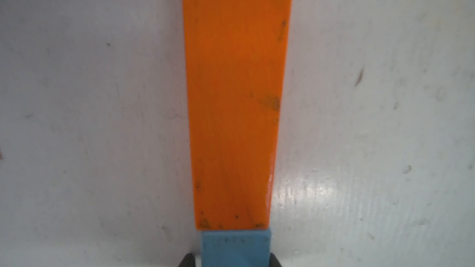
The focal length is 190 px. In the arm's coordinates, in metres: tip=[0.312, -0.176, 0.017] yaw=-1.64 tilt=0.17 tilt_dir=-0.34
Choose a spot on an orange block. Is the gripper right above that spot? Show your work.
Orange block: at (233, 103)
Spot straight below the gripper: (219, 257)
Gap right in the picture: about 0.004 m
Gap up in the picture: about 0.071 m
Picture right, in the arm's axes = (cos(yaw), sin(yaw)) = (cos(-1.64), sin(-1.64)) = (-0.069, -0.998)
Picture up, in the arm's axes = (-sin(yaw), cos(yaw)) = (0.998, -0.069)
Move = gap right * picture right + gap up * picture up = 0.004 * (-0.069, -0.998) + 0.071 * (0.998, -0.069) = (0.071, -0.009) m
Goal = tip + move = (0.312, -0.176) + (0.071, -0.009) = (0.383, -0.185) m
Distance to move = sqrt(0.071^2 + (-0.009)^2) = 0.072 m
Lined up (within 0.02 m)? 0.072 >= 0.02, so no
